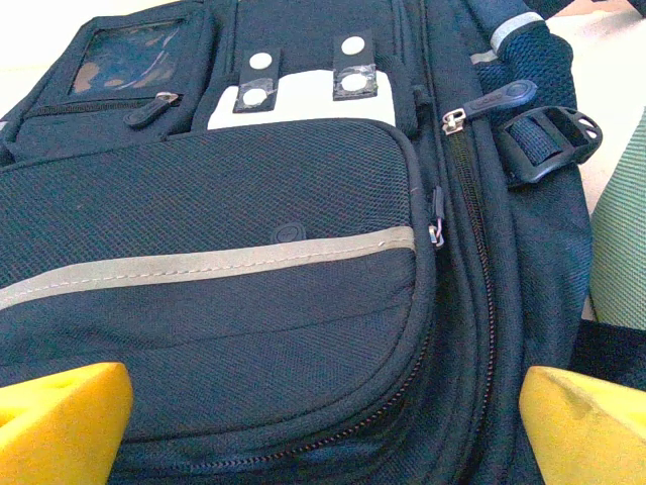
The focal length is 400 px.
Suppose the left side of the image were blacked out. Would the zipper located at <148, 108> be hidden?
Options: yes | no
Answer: yes
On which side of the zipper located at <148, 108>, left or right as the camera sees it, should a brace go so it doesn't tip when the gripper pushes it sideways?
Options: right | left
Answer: left
